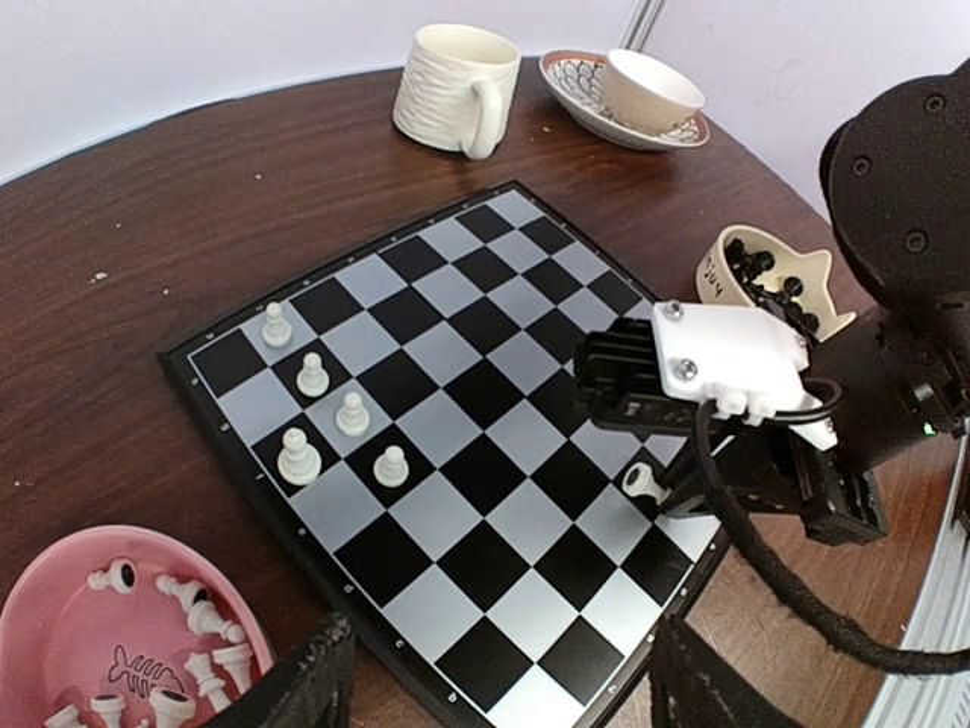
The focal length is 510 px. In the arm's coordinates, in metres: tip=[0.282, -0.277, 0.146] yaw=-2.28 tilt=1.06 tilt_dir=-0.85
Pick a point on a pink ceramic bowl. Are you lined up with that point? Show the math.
Pink ceramic bowl: at (93, 660)
Where the gripper would land if lowered vertically: (432, 666)
Offset right in the picture ≈ -0.152 m
Offset up in the picture ≈ -0.026 m
Picture right, in the arm's axes = (cos(yaw), sin(yaw)) = (cos(-2.28), sin(-2.28)) = (-0.651, -0.759)
Picture up, in the arm's axes = (-sin(yaw), cos(yaw)) = (0.759, -0.651)
Move = offset right × picture right + offset up × picture up = -0.152 × (-0.651, -0.759) + (-0.026) × (0.759, -0.651) = (0.079, 0.132) m
New position = tip + move = (0.282, -0.277) + (0.079, 0.132) = (0.361, -0.145) m
Length of the move = √(0.079² + 0.132²) = 0.154 m
Lined up (within 0.02 m)? 0.154 ≥ 0.02, so no
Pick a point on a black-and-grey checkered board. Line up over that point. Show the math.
Black-and-grey checkered board: at (506, 580)
Where the gripper would land if lowered vertically: (432, 666)
Offset right in the picture ≈ 0.032 m
Offset up in the picture ≈ 0.042 m
Picture right, in the arm's axes = (cos(yaw), sin(yaw)) = (cos(-2.28), sin(-2.28)) = (-0.651, -0.759)
Picture up, in the arm's axes = (-sin(yaw), cos(yaw)) = (0.759, -0.651)
Move = offset right × picture right + offset up × picture up = 0.032 × (-0.651, -0.759) + 0.042 × (0.759, -0.651) = (0.011, -0.052) m
New position = tip + move = (0.282, -0.277) + (0.011, -0.052) = (0.293, -0.329) m
Length of the move = √(0.011² + (-0.052)²) = 0.053 m
Lined up to begin with (within 0.02 m)? 0.053 ≥ 0.02, so no
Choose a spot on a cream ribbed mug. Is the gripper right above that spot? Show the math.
Cream ribbed mug: at (459, 76)
Where the gripper would land if lowered vertically: (432, 666)
Offset right in the picture ≈ -0.026 m, after correcting for the viewing angle (in raw pixels, the point is right of the landing spot)
Offset up in the picture ≈ 0.377 m
Picture right, in the arm's axes = (cos(yaw), sin(yaw)) = (cos(-2.28), sin(-2.28)) = (-0.651, -0.759)
Picture up, in the arm's axes = (-sin(yaw), cos(yaw)) = (0.759, -0.651)
Move = offset right × picture right + offset up × picture up = -0.026 × (-0.651, -0.759) + 0.377 × (0.759, -0.651) = (0.303, -0.226) m
New position = tip + move = (0.282, -0.277) + (0.303, -0.226) = (0.585, -0.503) m
Length of the move = √(0.303² + (-0.226)²) = 0.378 m
Lined up (within 0.02 m)? 0.378 ≥ 0.02, so no
